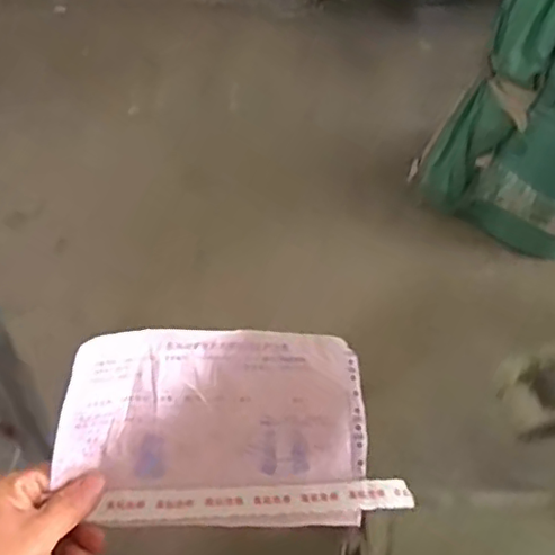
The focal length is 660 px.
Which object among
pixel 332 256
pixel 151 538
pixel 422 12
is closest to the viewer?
pixel 151 538

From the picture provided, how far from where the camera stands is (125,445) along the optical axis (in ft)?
1.510

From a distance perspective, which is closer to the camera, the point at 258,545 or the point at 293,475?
the point at 293,475

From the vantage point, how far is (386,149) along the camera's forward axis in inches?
71.51

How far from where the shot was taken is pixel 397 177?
71.35 inches

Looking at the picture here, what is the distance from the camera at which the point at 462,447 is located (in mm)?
1256

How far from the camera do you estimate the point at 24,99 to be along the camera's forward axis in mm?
1791

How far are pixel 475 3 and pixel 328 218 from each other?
1.016m

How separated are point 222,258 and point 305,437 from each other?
46.78 inches

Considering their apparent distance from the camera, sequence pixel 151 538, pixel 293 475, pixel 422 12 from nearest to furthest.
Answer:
1. pixel 293 475
2. pixel 151 538
3. pixel 422 12

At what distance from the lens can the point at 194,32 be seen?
198.9 cm

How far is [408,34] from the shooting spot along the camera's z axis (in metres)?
2.200

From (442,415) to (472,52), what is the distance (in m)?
1.209

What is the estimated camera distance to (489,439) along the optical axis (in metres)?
1.249

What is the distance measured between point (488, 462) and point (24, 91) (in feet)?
4.913

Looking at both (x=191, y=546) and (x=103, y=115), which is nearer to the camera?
(x=191, y=546)

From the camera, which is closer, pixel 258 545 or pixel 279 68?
pixel 258 545

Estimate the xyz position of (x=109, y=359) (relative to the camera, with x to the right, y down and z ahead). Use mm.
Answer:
(-111, 54, 438)

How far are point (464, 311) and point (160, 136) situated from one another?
948 mm

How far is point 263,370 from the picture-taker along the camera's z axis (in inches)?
19.30

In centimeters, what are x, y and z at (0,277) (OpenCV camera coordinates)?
(-64.8, 0.0, 153.9)

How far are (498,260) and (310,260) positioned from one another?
0.480 m

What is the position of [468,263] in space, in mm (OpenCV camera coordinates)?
(462, -33, 1603)
